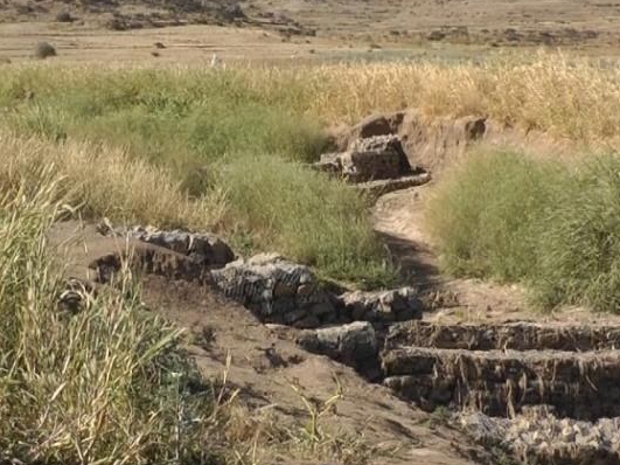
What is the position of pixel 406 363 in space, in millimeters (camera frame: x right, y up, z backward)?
(652, -884, -8232)

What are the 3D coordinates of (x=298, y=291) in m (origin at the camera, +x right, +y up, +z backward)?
(-0.09, -0.44, -9.22)

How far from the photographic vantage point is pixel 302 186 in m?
13.4

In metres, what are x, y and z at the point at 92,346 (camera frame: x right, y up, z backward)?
(-0.91, -0.48, -5.12)

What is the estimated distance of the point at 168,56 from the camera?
34677mm

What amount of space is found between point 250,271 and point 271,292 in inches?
9.2

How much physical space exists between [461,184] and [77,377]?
889 cm

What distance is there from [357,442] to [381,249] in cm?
684

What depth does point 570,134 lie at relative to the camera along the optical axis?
15.0 m

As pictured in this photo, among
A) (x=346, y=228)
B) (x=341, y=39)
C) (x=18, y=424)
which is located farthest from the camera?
(x=341, y=39)

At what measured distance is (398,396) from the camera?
8072mm

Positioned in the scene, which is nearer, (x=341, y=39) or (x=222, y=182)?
(x=222, y=182)

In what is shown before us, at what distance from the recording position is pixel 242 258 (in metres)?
10.1

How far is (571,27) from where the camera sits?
207ft

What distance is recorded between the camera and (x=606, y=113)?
14.6 metres

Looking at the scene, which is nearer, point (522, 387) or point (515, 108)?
point (522, 387)

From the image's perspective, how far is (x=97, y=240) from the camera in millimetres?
9172

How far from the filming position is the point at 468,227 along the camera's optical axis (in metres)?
12.8

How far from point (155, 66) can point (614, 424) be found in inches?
609

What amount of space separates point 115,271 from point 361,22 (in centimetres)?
6367

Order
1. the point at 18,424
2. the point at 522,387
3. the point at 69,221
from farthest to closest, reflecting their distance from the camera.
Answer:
the point at 69,221 > the point at 522,387 > the point at 18,424

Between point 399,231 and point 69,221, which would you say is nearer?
point 69,221

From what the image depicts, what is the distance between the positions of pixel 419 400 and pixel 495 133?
8.75 m
